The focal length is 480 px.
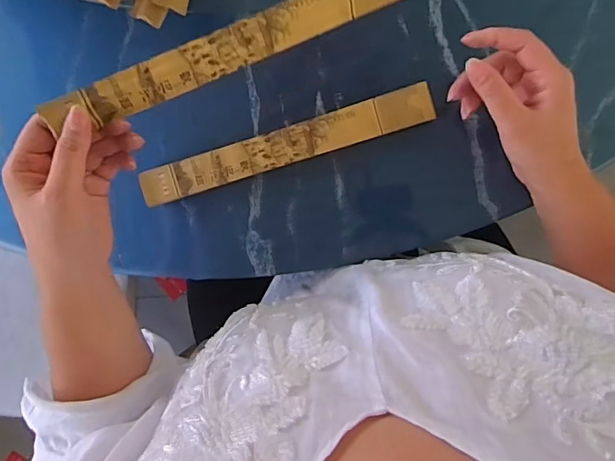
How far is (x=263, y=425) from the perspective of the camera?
267 mm

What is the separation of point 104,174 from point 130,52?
6.64 inches

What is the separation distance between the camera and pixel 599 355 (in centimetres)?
25.4

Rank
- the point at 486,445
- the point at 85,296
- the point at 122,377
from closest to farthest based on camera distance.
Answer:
the point at 486,445 < the point at 85,296 < the point at 122,377

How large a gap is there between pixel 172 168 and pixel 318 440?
0.283 m

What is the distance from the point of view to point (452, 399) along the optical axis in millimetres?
244

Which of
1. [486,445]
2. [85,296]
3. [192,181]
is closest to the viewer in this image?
[486,445]

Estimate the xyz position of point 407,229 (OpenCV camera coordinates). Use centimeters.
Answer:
(17.9, -0.2, 86.5)

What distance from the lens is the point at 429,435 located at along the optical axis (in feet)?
0.759

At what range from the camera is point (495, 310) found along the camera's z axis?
0.296m

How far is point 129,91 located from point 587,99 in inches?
14.55

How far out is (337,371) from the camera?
0.954 feet

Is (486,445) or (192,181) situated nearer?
(486,445)

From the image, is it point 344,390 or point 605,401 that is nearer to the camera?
point 605,401

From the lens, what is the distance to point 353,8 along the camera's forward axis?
1.096 ft

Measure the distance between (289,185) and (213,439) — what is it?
23.9cm

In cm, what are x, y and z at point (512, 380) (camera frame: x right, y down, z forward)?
(10.8, 7.9, 25.0)

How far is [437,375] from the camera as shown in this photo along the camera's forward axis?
26.1 cm

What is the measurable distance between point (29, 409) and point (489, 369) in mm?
357

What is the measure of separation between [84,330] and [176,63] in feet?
0.665

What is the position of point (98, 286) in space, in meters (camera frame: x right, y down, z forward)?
(-0.154, 0.041, 0.355)

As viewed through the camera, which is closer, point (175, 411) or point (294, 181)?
point (175, 411)

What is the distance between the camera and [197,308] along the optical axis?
0.735 metres
